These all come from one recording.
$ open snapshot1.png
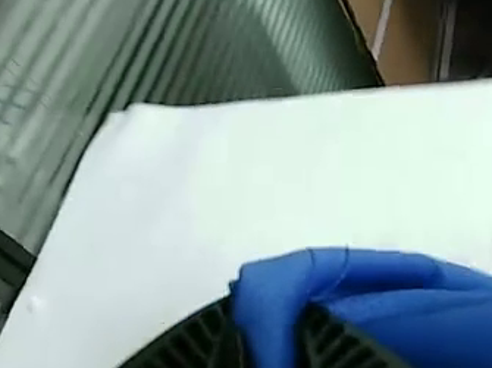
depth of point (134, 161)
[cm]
Roughly 57.5 centimeters from the viewpoint.
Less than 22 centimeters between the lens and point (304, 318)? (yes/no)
Yes.
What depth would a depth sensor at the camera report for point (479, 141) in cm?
Looks like 47.1 centimeters.
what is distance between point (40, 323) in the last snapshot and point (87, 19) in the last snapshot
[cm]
It's about 29.9 centimeters.
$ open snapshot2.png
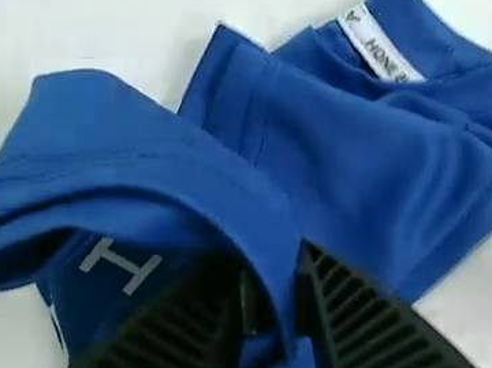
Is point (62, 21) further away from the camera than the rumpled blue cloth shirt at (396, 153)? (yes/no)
Yes.
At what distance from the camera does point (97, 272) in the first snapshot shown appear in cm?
Close to 52.3 centimeters.
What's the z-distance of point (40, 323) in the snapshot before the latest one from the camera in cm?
51.2 centimeters or so.
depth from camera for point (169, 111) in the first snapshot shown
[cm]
I'd say 59.6 centimeters.
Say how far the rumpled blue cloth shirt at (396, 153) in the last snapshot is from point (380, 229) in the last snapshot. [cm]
~2.3 centimeters
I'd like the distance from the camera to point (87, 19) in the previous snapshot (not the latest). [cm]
Somewhere near 65.6 centimeters.
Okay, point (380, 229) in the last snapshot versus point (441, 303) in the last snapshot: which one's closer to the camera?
Point (380, 229) in the last snapshot is nearer the lens.
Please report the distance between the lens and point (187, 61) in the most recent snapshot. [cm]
Approximately 21.4 centimeters.
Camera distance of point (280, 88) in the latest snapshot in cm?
Roughly 18.5 centimeters from the viewpoint.
